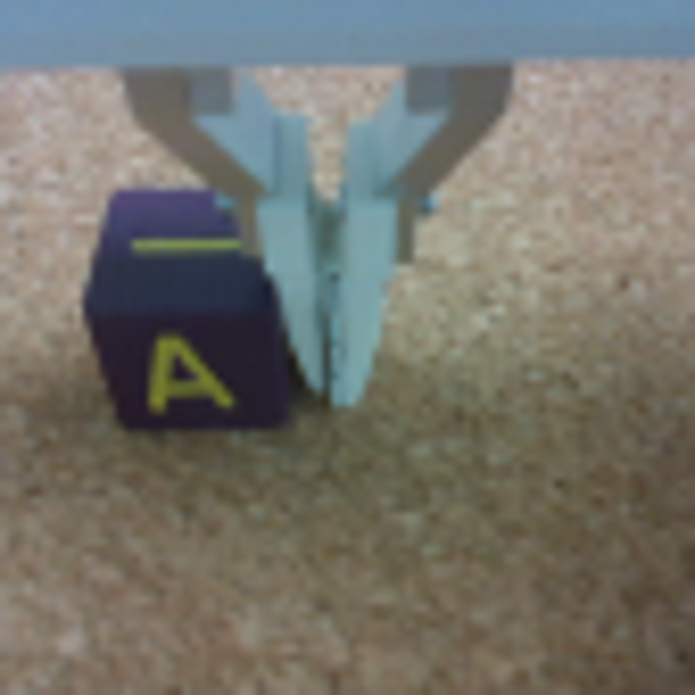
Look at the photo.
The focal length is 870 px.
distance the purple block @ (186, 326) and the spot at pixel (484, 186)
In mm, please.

roughly 111 mm

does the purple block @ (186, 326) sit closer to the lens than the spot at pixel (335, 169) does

yes

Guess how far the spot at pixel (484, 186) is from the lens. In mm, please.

roughly 233 mm

